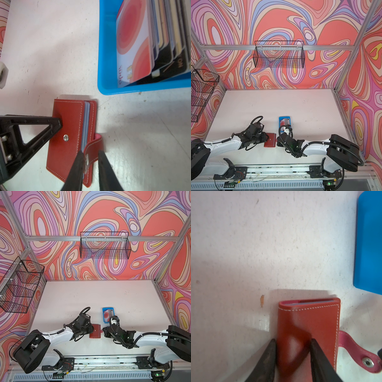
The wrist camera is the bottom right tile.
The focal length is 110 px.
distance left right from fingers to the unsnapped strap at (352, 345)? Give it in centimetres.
right 7.1 centimetres
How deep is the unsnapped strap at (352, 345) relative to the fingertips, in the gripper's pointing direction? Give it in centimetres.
~2.0 centimetres
